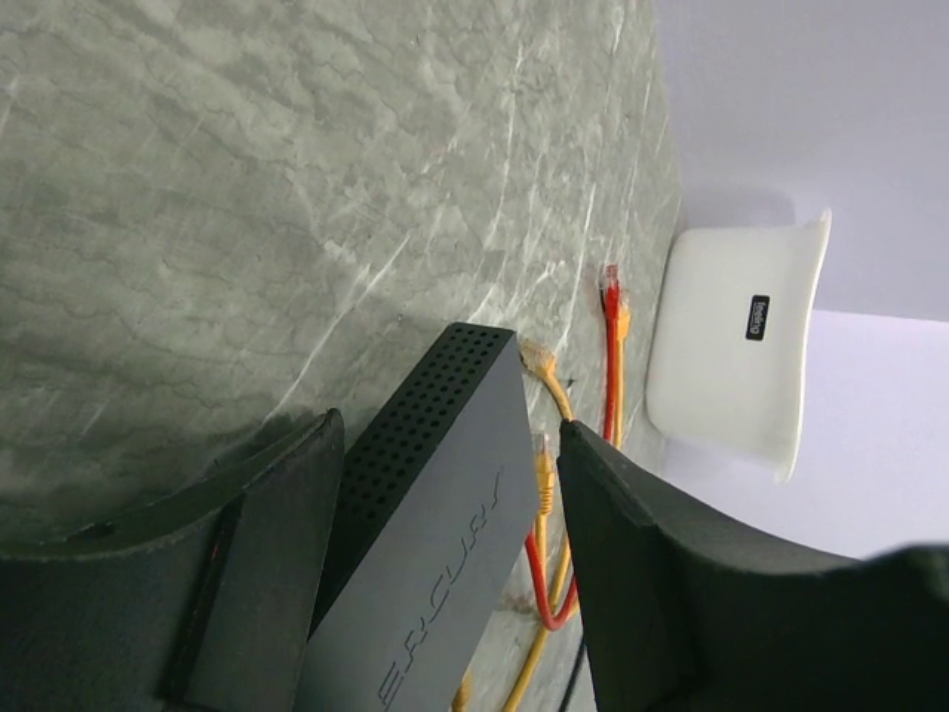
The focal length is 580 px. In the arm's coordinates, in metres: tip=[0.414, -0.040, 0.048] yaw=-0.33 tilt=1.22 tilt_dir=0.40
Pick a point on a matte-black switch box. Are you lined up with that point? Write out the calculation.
Matte-black switch box: pixel (429, 549)
Where the gripper would land, going straight down: (339, 410)
Offset right in the picture ≈ 0.001 m
Offset up in the picture ≈ -0.037 m
Picture right, in the arm's axes = (cos(yaw), sin(yaw)) = (cos(-0.33), sin(-0.33)) = (0.946, -0.324)
Picture up, in the arm's axes = (-sin(yaw), cos(yaw)) = (0.324, 0.946)
Move = offset right × picture right + offset up × picture up = 0.001 × (0.946, -0.324) + (-0.037) × (0.324, 0.946) = (-0.011, -0.035) m
Target = tip + move = (0.414, -0.040) + (-0.011, -0.035) = (0.403, -0.075) m
Distance to move = √((-0.011)² + (-0.035)²) = 0.037 m
Lined up (within 0.02 m)? 0.037 ≥ 0.02, so no
